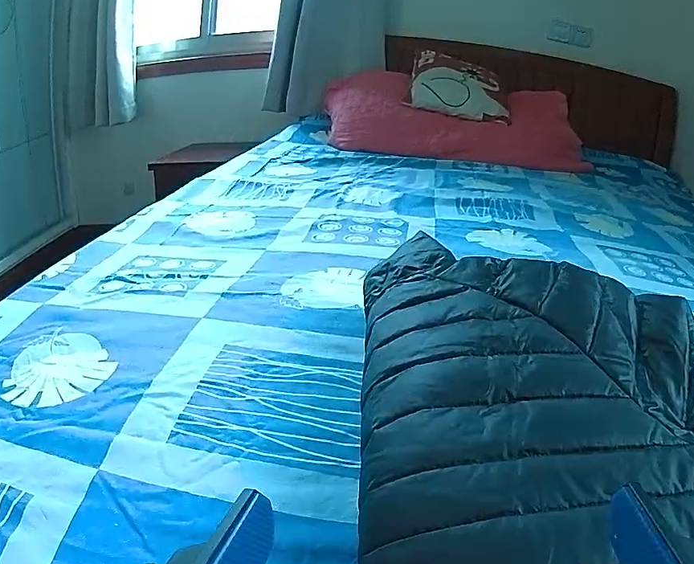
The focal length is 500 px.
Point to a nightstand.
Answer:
[194, 160]

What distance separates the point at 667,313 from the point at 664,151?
1.601 meters

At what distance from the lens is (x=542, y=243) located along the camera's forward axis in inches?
29.13

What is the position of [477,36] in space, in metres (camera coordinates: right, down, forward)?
(0.430, -0.924, 1.612)

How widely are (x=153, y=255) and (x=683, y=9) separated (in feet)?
6.283

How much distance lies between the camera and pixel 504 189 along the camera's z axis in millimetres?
1067

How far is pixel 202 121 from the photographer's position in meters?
1.910

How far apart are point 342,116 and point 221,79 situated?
2.345 ft

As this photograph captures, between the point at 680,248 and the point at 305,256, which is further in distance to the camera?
the point at 680,248

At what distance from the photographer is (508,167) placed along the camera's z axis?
130.1cm

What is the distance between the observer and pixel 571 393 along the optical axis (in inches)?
9.81

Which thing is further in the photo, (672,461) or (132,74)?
(132,74)

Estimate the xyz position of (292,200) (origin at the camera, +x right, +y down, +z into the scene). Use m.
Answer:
(-0.100, -0.147, 0.875)

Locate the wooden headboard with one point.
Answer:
(613,107)

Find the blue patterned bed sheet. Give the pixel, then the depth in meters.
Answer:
[71, 469], 0.292 meters

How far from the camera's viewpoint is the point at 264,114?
1836mm

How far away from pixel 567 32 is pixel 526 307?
1.680m

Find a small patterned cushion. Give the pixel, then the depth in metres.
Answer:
[454, 87], 1.431 metres

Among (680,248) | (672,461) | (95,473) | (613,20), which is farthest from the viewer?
(613,20)

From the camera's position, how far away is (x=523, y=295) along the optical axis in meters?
0.329

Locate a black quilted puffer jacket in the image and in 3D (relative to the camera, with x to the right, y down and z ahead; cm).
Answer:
[515, 469], at (7.7, 8.7, 20.7)

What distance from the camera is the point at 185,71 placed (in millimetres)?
1856
